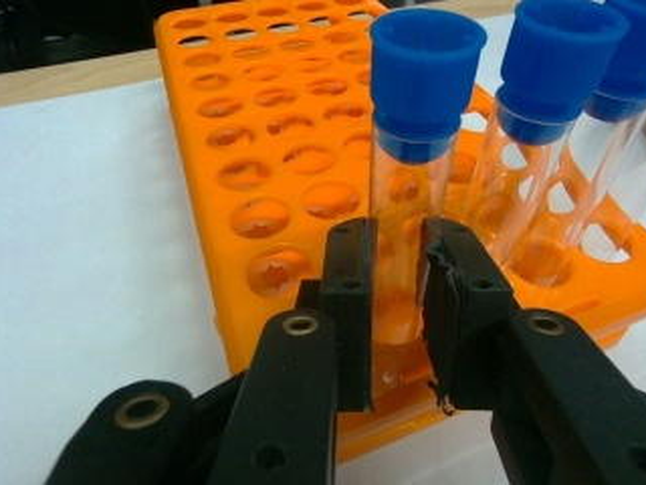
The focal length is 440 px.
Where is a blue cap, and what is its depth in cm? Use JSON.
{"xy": [428, 41], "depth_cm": 5.8}
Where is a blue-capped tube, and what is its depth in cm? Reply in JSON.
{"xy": [568, 35], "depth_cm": 6.0}
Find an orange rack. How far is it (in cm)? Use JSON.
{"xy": [265, 57], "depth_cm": 20.4}
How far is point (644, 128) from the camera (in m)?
0.099
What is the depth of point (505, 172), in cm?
8.2
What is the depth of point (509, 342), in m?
0.070
